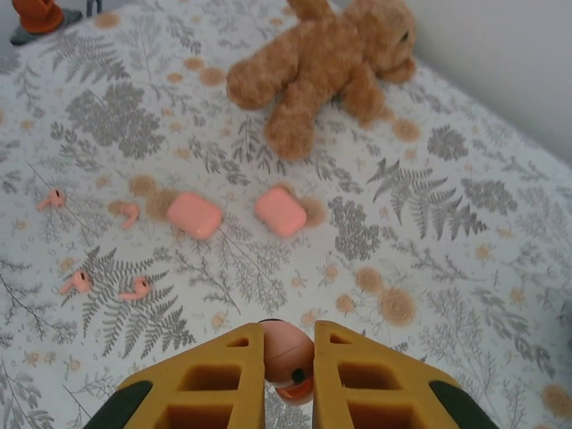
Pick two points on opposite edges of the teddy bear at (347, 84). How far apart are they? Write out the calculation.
Physical size ~ 16.8 cm
Opposite edges: (285, 31), (382, 114)
Size in pixels = sqrt((382 - 285)**2 + (114 - 31)**2) = 128 px
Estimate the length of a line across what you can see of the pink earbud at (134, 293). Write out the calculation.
Physical size ~ 2.7 cm
Opposite edges: (128, 300), (147, 281)
Size in pixels = sqrt((147 - 128)**2 + (300 - 281)**2) = 27 px
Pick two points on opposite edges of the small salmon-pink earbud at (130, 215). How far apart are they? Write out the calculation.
Physical size ~ 2.6 cm
Opposite edges: (130, 204), (130, 226)
Size in pixels = 226 - 204 = 22 px
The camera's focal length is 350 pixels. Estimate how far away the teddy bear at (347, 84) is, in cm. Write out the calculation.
Distance from the camera = focal length * physical size / size in pixels = 350 * 16.8 / 128 = 45.9 cm
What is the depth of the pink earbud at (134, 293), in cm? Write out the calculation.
Distance from the camera = focal length * physical size / size in pixels = 350 * 2.7 / 27 = 35.0 cm
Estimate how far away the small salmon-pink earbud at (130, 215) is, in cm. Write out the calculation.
Distance from the camera = focal length * physical size / size in pixels = 350 * 2.6 / 22 = 41.4 cm
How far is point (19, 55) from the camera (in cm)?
52.5
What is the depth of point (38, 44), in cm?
53.8
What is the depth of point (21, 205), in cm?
41.5
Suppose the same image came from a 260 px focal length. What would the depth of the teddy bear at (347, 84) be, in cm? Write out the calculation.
Distance from the camera = focal length * physical size / size in pixels = 260 * 16.8 / 128 = 34.1 cm
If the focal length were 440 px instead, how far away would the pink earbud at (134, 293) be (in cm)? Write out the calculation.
Distance from the camera = focal length * physical size / size in pixels = 440 * 2.7 / 27 = 44.0 cm
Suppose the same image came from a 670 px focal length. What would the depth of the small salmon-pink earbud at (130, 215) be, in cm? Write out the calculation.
Distance from the camera = focal length * physical size / size in pixels = 670 * 2.6 / 22 = 79.2 cm
